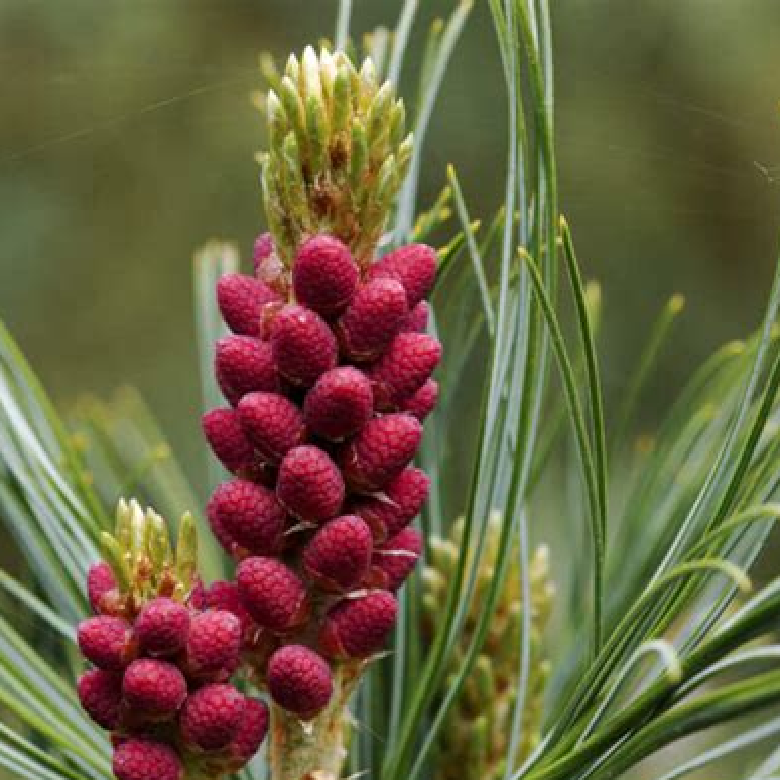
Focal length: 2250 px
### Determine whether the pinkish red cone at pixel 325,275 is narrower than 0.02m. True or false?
true

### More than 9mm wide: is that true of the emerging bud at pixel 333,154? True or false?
true

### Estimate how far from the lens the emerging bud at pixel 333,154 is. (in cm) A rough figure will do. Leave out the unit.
31

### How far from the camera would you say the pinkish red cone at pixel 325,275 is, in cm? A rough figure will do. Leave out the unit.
30

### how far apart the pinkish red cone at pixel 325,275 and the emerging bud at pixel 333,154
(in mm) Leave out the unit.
19

